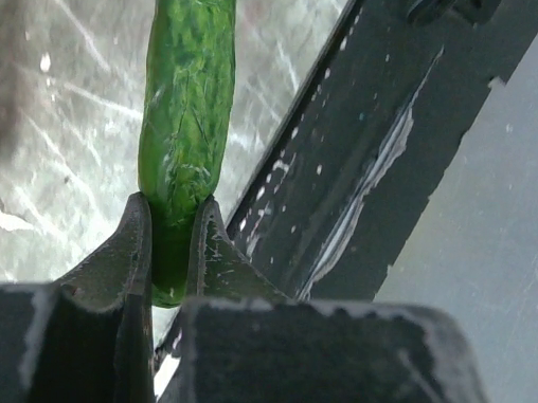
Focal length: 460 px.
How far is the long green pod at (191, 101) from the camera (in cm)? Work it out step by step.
Physical size ≈ 2.6 cm
Opposite edges: (146, 98), (231, 104)
Size in pixels = √((231 - 146)² + (104 - 98)²) = 85 px
Depth = focal length · physical size / size in pixels = 460 · 2.6 / 85 = 14.1 cm
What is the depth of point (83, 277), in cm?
8.1
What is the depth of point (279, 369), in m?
0.031
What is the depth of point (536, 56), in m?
0.312
